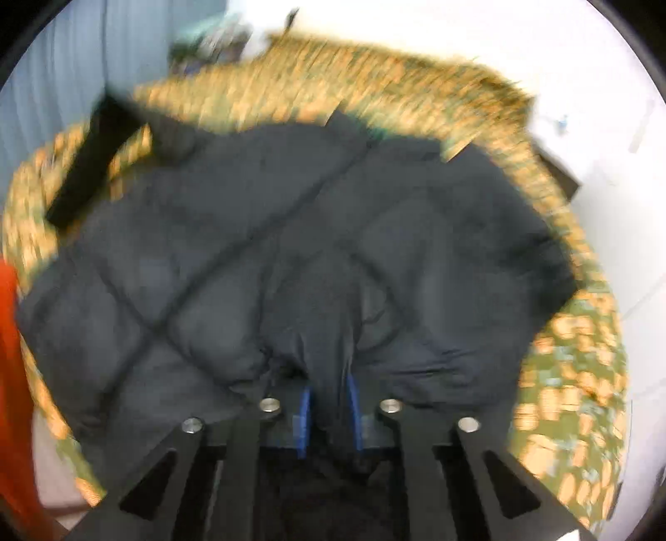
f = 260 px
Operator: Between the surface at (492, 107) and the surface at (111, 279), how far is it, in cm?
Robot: About 155.4 centimetres.
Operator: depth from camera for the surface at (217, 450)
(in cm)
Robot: About 6.1 centimetres.
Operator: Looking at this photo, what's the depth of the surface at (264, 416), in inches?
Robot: About 2.9 inches.
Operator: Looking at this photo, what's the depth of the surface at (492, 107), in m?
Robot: About 0.870 metres.
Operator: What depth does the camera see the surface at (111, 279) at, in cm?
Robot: About 16.4 centimetres.
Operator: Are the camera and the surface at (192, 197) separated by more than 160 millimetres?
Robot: Yes.
